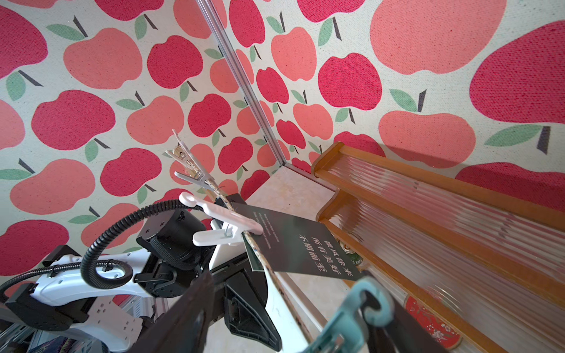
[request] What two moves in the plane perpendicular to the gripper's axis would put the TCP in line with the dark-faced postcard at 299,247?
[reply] Right 0.6 inches and down 2.4 inches
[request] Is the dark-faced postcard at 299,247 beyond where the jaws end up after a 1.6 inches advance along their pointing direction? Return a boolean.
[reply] True
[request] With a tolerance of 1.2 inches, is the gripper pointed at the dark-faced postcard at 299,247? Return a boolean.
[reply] False
